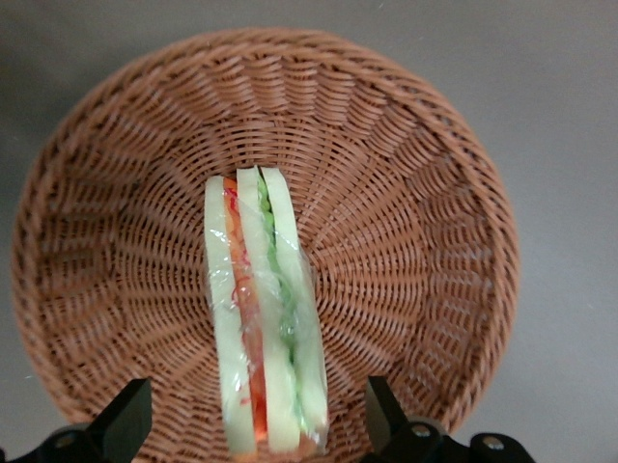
The spot at 316,210 is farther from the camera than the spot at 328,65 by 49 mm.
From the spot at 316,210 to the spot at 328,65 it is 89 mm.
Looking through the camera, the spot at 169,406 is about 263 mm away.
The distance between the lens and the spot at 228,329 is 175 mm.
Measured from the camera, the spot at 421,153 is 224 mm away.
When the spot at 101,74 and the spot at 280,238 are compared by distance to the camera, the closer is the spot at 280,238.
